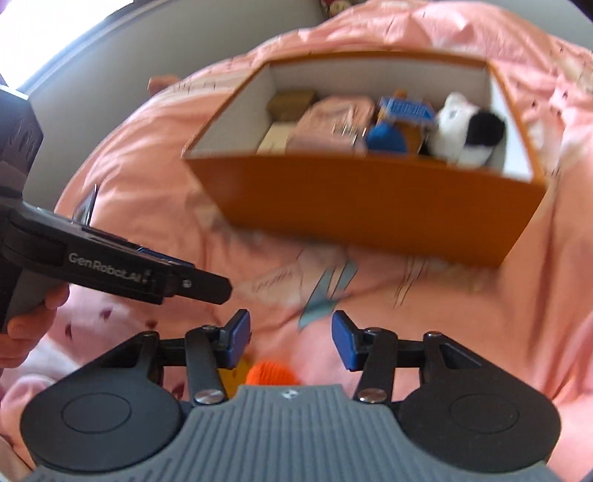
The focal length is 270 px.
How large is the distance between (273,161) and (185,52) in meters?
1.419

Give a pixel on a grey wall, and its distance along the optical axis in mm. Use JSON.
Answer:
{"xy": [111, 67], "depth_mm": 866}

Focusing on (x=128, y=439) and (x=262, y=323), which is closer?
(x=128, y=439)

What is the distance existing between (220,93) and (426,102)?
303 millimetres

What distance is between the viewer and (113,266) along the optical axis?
10.4 centimetres

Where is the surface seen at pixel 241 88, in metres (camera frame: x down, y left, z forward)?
(-0.193, 0.061, 0.289)

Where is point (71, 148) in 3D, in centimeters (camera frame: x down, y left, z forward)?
(-46.6, 101.3, 91.0)

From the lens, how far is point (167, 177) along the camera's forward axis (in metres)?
0.295

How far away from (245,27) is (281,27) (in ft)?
0.949

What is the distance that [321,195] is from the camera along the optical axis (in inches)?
8.29

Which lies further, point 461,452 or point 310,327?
point 310,327

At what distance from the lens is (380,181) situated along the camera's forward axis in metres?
0.174

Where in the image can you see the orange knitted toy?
[272,373]

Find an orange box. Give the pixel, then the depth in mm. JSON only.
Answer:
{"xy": [371, 200], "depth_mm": 196}

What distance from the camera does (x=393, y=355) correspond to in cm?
7.6

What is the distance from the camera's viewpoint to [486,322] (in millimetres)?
184

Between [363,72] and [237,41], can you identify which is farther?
[237,41]

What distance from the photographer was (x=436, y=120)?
23.6cm

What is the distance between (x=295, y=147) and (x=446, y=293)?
21.5cm

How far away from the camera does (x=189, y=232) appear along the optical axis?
11.11 inches
